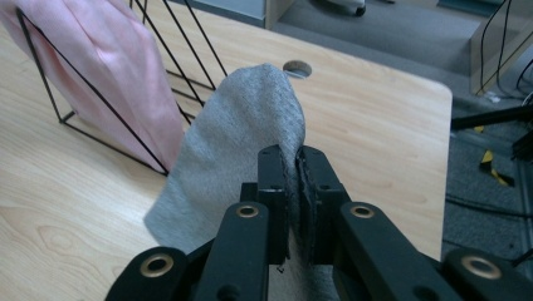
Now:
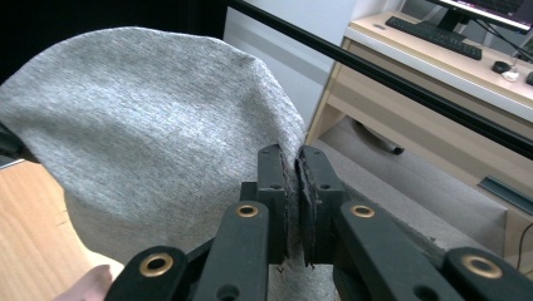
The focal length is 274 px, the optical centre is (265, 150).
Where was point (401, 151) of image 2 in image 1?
[363, 11]
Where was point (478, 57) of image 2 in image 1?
out of view
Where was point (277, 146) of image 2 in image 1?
moved
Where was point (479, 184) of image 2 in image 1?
[438, 4]
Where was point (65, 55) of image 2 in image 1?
out of view
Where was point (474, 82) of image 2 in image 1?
out of view
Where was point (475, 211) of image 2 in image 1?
[442, 46]
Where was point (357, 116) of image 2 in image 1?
out of view
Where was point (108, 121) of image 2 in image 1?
out of view
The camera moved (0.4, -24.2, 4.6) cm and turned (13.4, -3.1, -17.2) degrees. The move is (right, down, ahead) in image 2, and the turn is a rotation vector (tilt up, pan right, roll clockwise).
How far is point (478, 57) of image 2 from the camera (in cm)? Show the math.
In image 1: out of view, so can't triangulate
Depth by eye: about 114.7 cm
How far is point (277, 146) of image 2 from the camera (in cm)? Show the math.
In image 1: it moved, so can't triangulate
Depth by eye: about 12.3 cm
